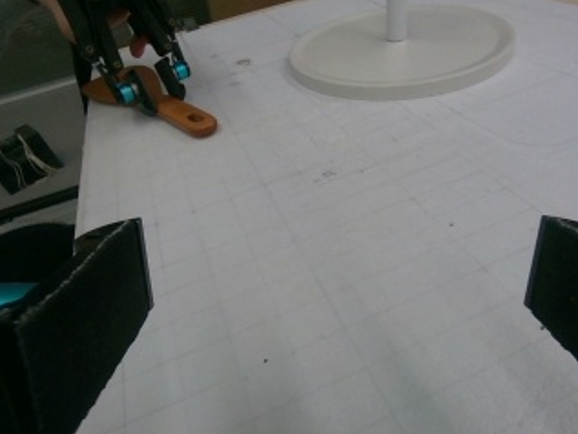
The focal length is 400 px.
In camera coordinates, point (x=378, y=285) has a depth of 18.2 cm.
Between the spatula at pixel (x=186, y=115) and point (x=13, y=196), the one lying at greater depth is point (x=13, y=196).
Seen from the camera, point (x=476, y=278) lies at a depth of 17.5 cm.
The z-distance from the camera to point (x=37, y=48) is 256.4 cm.
